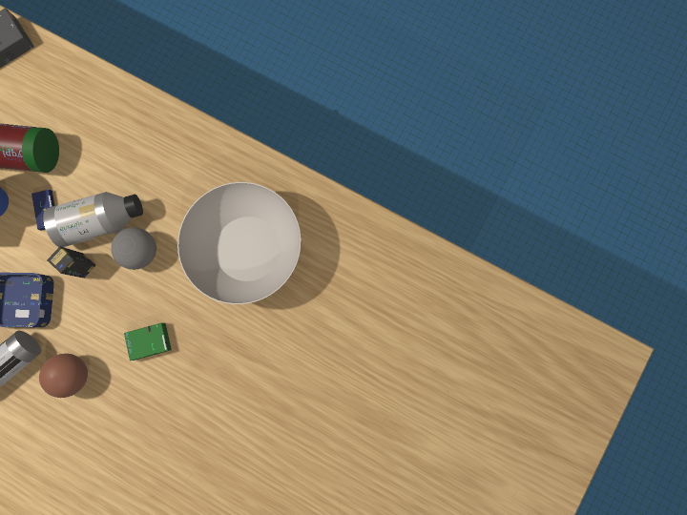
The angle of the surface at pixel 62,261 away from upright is 89°.
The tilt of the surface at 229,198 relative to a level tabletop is 57°.
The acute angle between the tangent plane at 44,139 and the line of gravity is 0°.
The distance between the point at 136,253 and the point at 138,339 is 117mm.
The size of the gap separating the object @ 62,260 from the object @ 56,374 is 102mm.
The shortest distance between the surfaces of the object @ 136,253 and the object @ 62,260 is 38mm.
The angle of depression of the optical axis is 82°.
